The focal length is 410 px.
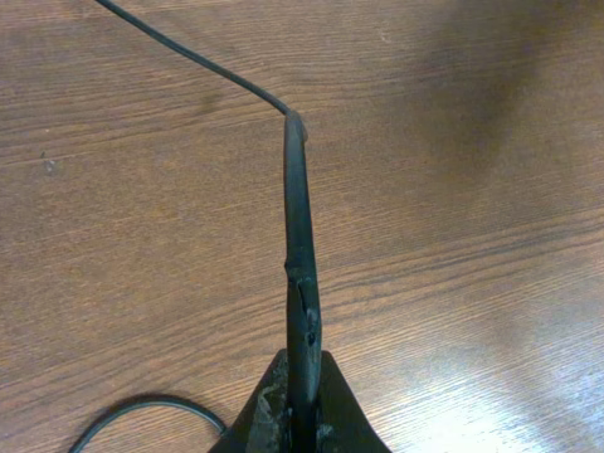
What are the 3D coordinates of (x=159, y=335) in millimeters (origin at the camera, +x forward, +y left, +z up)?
(272, 94, -72)

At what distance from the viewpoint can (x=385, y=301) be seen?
0.999ft

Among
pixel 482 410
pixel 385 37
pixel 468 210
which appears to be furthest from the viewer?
pixel 385 37

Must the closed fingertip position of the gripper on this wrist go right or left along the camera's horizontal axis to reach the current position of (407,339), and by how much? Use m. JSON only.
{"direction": "right", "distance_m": 0.077}

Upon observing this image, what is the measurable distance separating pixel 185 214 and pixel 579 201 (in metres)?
0.336

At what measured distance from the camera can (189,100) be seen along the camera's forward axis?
0.311 meters

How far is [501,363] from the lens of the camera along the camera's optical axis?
0.310 metres

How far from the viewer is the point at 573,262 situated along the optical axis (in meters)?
0.341

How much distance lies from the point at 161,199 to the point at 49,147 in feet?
0.275

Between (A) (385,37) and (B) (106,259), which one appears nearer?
(B) (106,259)

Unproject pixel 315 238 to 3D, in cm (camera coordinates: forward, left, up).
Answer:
(30.5, -1.0, -0.9)

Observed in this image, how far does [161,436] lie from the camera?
0.851 ft

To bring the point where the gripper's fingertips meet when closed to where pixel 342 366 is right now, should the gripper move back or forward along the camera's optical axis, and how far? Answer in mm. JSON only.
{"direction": "forward", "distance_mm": 193}

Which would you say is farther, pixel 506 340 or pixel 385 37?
pixel 385 37

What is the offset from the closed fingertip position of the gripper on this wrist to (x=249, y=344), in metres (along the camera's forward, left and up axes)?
(0.186, 0.037, -0.047)

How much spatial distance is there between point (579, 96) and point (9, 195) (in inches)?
19.05

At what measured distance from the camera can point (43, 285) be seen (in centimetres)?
26.7

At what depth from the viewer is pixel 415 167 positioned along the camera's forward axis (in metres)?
0.333

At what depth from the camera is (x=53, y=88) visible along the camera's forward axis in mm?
295

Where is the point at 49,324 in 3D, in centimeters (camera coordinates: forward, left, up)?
(26.2, 16.1, -6.2)

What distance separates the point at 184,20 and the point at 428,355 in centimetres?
32.0

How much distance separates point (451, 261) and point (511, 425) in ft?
0.429

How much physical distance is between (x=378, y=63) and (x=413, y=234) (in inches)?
5.92

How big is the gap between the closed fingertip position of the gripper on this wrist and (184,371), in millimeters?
201

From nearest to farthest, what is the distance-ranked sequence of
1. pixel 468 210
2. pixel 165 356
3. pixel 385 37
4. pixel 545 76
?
pixel 165 356 < pixel 468 210 < pixel 385 37 < pixel 545 76

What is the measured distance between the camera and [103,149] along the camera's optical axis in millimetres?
292
